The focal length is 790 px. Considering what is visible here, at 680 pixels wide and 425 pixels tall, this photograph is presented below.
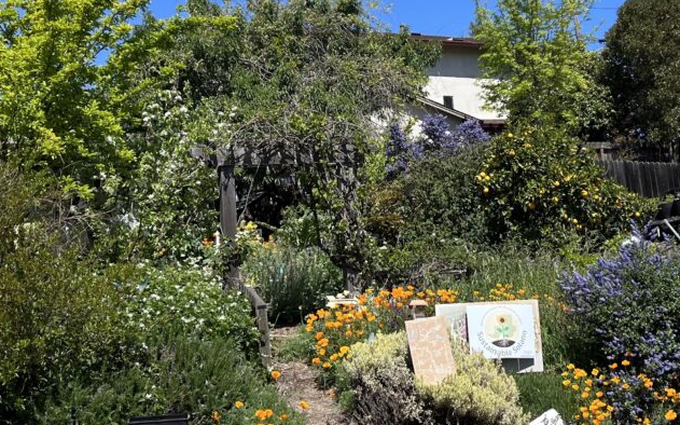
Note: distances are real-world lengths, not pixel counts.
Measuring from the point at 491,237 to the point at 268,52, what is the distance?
33.6 ft

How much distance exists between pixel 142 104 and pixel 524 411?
5948 millimetres

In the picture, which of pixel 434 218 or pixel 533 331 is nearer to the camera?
pixel 533 331

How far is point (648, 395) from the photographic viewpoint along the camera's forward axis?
6703 mm

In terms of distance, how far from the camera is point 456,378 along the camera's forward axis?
6.27 m

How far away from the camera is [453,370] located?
6443mm

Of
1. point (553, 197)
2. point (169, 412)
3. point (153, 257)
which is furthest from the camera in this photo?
point (553, 197)

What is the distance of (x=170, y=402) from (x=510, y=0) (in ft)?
70.3

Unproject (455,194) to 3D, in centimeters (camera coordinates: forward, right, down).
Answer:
(1170, 167, -26)

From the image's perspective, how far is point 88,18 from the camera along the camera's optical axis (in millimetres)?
9483

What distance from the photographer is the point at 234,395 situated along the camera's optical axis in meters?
6.75

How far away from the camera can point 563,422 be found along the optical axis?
6.59 m

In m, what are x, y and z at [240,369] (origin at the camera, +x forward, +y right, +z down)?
(7.14, -0.91, 1.43)

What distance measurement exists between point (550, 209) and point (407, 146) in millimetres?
6930

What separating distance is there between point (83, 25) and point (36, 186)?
3.38 metres

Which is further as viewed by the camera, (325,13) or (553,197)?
(325,13)

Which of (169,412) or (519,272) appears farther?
(519,272)

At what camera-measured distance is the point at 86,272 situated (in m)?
6.22

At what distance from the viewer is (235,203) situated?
32.5 feet

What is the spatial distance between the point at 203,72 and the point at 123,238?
1212 centimetres

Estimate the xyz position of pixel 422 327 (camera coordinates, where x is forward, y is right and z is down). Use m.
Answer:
(6.56, 0.68, 0.95)

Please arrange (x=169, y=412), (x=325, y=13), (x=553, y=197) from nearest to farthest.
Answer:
(x=169, y=412) < (x=553, y=197) < (x=325, y=13)

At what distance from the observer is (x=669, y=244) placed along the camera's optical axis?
327 inches
